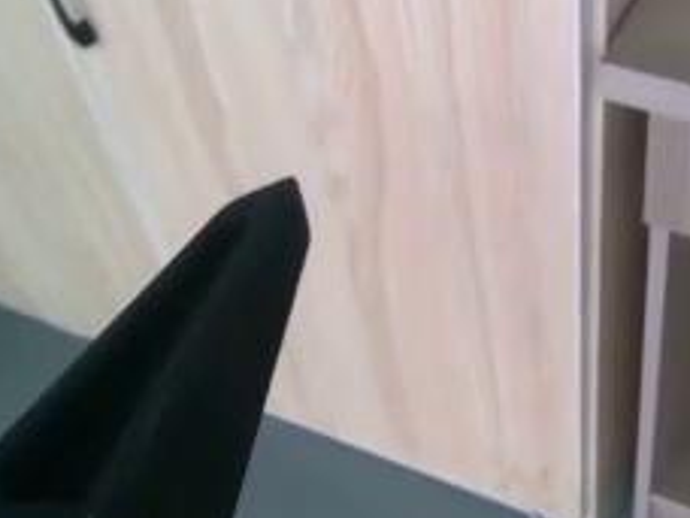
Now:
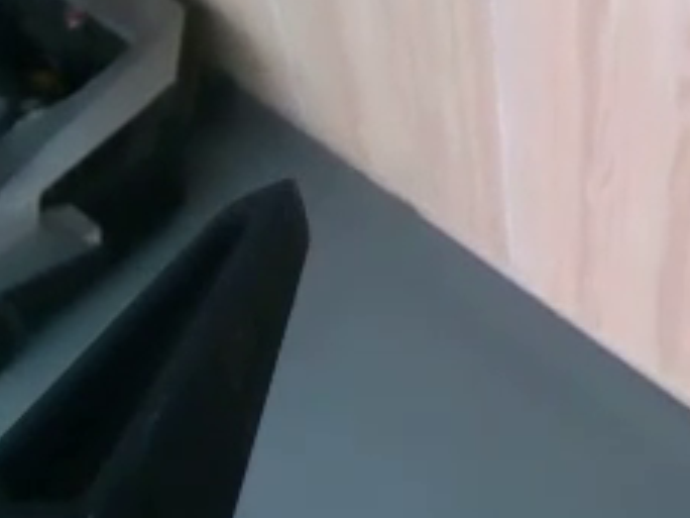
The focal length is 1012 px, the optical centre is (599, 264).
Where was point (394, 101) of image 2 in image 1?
[40, 245]
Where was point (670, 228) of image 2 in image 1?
[370, 323]
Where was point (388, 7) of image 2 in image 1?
out of view
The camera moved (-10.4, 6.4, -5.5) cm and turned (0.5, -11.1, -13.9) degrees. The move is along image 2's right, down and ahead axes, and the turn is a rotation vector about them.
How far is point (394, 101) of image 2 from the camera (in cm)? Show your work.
Match in image 1: (40, 245)
Lens distortion: small
Corrected for the turn = (40, 245) rotated by (-0.5, 11.1, 13.9) degrees = (290, 154)
Parallax in x = 290 - 394 = -104 px
Pixels from centre = 290 - 599 = -309 px
Depth = (focal length * move right - pixels from centre * move ahead) / parallax = (1012 * (-10.4) - (-309) * (-5.5)) / (-104) = (-10524.8 - 1699.5) / (-104) = -12224.3 / (-104) = 117.5 cm
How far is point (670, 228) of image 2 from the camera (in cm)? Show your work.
Match in image 1: (370, 323)
Lens distortion: small
Corrected for the turn = (370, 323) rotated by (-0.5, 11.1, 13.9) degrees = (560, 298)
Parallax in x = 560 - 670 = -110 px
Pixels from centre = 560 - 599 = -39 px
Depth = (focal length * move right - pixels from centre * move ahead) / parallax = (1012 * (-10.4) - (-39) * (-5.5)) / (-110) = (-10524.8 - 214.5) / (-110) = -10739.3 / (-110) = 97.6 cm
